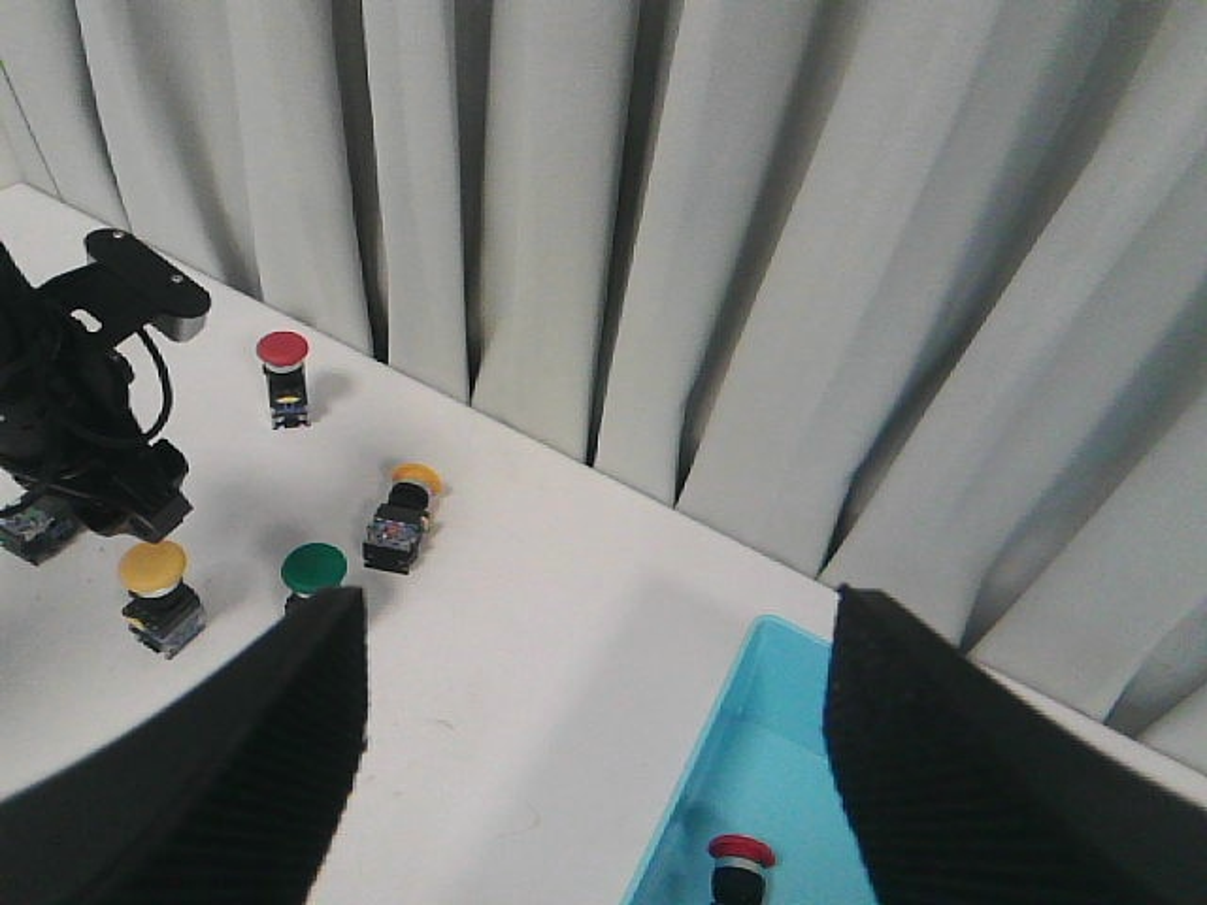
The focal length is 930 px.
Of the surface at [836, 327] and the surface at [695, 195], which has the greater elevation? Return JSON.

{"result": "surface at [695, 195]"}

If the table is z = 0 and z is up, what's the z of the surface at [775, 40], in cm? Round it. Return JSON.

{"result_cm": 39}

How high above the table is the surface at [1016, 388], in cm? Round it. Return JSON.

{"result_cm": 26}

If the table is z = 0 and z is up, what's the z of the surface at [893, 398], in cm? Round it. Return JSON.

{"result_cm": 20}

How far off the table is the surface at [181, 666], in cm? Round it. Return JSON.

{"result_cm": 0}

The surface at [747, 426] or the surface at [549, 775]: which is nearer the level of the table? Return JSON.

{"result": "surface at [549, 775]"}

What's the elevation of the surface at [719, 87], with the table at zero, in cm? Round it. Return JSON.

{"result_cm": 36}

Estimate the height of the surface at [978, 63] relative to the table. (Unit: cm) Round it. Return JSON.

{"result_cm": 41}

